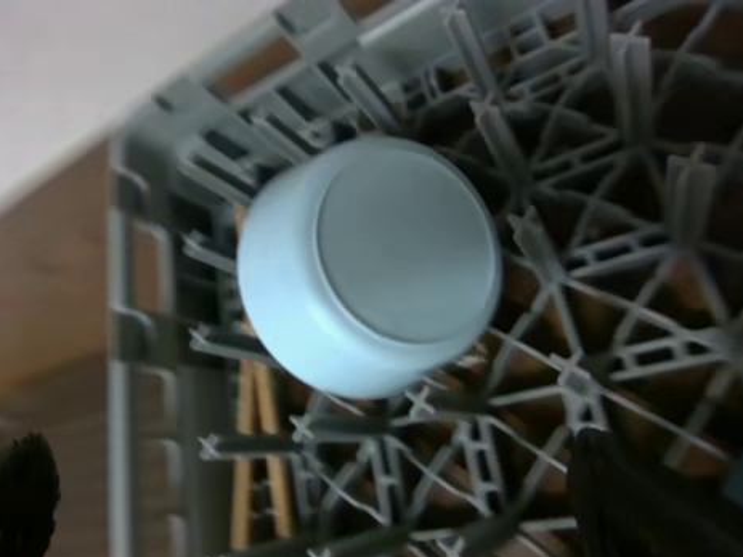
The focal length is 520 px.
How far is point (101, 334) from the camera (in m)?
0.457
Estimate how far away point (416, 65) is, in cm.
30.8
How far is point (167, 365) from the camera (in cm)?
30.3
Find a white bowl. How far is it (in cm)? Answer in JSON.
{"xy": [371, 251], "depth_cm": 20.1}
